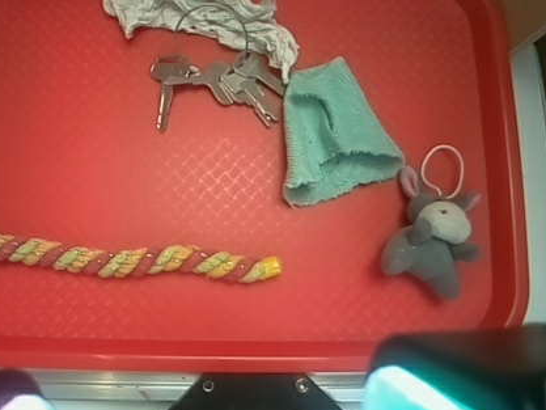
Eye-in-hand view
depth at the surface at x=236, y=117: 301 millimeters
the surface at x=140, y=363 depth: 255 millimeters
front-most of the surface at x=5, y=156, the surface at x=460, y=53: the surface at x=5, y=156
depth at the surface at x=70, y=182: 277 millimeters
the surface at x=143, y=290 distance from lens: 272 millimeters
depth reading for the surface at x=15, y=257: 252 millimeters
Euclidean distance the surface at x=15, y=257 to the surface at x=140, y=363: 105 millimeters
